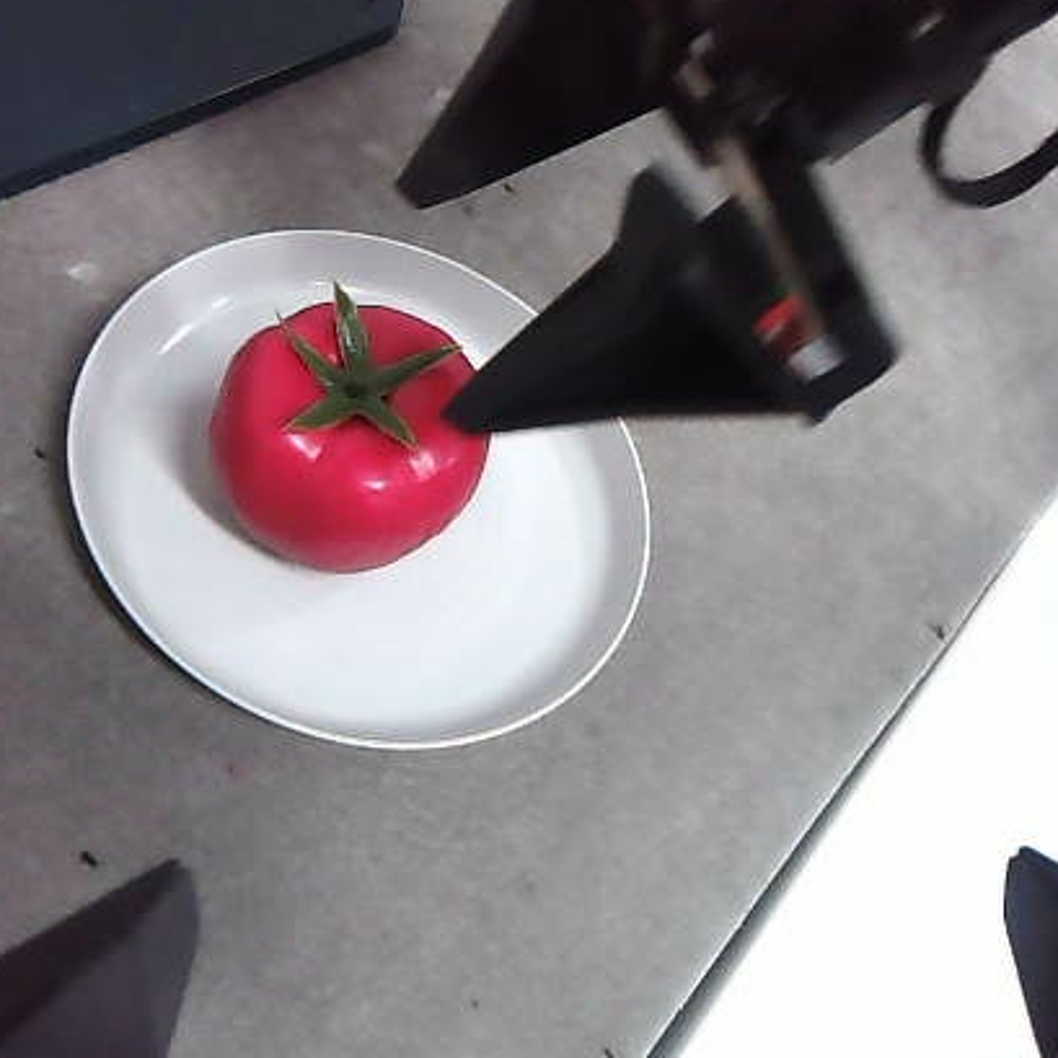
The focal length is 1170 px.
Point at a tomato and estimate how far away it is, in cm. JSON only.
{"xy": [345, 472], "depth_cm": 33.1}
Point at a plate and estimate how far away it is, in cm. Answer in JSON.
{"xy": [456, 642], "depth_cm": 38.1}
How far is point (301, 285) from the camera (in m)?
0.41
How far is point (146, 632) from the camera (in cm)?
32.9
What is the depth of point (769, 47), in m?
0.24
